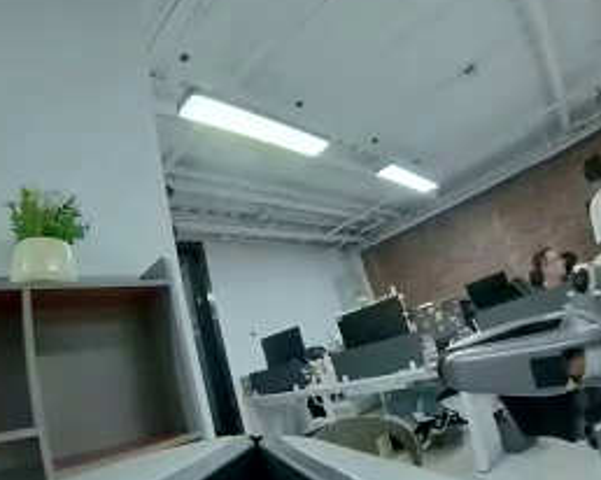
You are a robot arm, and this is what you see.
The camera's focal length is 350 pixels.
Input: Is the potted plant at (x=43, y=229) nearer than 0.9 m to the camera or not? True or false?
Output: true
Input: How much distance separates the camera from point (x=355, y=266), in metres? No need to be exact.
Output: 5.0 m
Input: How far from the camera would you say point (x=194, y=283) is, in metres? No need to be exact.
Output: 3.6 m
Input: Along the viewing direction, how far away is point (x=59, y=406), in metres? No need to be exact.
Output: 0.5 m
Input: Under 9.1 m from the camera, point (x=315, y=241)? True or false?
Output: true
Input: Depth check: which is nearer the camera, point (x=243, y=129) or point (x=126, y=353)?
Output: point (x=126, y=353)
